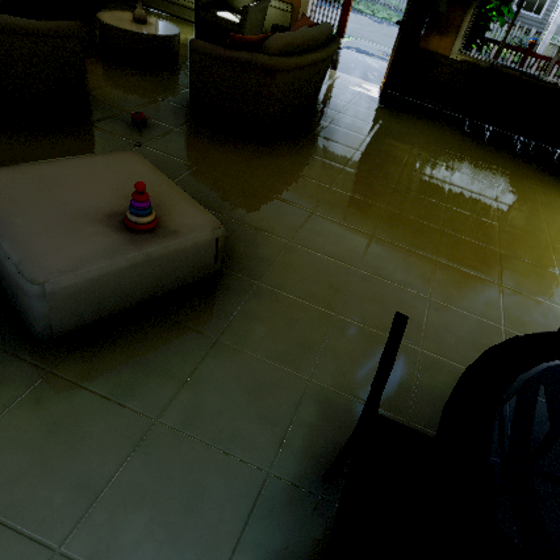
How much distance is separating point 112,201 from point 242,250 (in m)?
0.82

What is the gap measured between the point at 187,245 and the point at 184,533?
3.98ft

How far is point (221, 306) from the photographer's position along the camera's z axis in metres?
2.28

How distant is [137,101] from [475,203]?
3406mm

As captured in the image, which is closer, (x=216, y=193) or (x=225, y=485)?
(x=225, y=485)

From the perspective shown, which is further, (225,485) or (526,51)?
(526,51)

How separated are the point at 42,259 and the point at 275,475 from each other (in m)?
1.26

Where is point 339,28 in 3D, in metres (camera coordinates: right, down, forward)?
(1.17, -4.82, 7.97)

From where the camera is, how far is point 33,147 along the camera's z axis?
3.16m

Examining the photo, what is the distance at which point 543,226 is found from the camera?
12.6 feet

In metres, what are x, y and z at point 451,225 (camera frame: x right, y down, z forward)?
(1.49, -0.47, 3.50)

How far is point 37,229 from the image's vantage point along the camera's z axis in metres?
1.90

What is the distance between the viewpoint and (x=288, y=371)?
6.67ft

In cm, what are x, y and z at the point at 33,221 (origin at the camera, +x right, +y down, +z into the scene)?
(-106, -25, 194)

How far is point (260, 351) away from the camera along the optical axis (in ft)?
6.88

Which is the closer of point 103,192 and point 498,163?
point 103,192

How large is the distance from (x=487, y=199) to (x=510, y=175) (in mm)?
1014

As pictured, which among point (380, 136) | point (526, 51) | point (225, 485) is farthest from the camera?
point (526, 51)

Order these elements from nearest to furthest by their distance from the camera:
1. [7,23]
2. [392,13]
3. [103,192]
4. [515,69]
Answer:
[103,192] < [7,23] < [515,69] < [392,13]

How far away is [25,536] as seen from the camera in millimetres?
1381

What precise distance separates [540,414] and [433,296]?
92 cm

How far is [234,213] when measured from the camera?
3.00 meters

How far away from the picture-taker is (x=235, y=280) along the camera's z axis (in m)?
2.46
